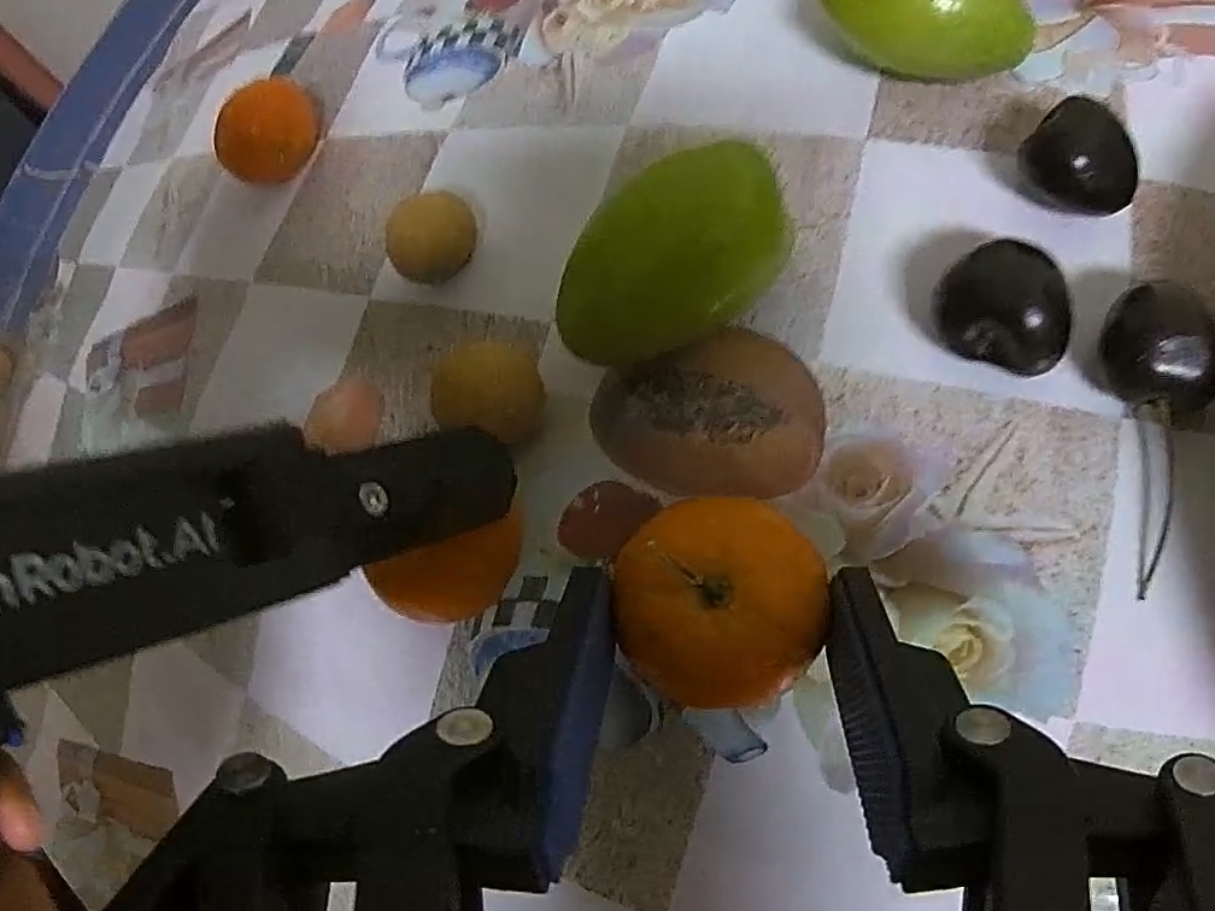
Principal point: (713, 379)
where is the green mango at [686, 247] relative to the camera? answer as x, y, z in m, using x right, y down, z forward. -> [-0.005, -0.029, 0.139]
